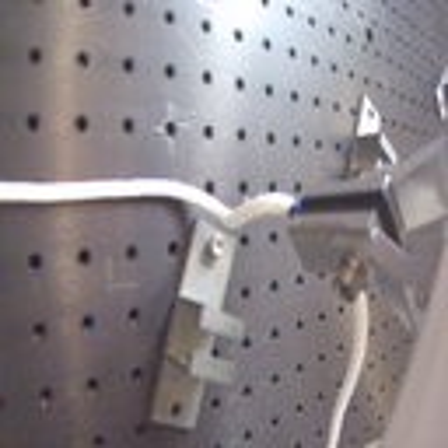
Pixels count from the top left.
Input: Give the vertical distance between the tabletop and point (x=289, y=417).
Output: Approximately 0.0 centimetres
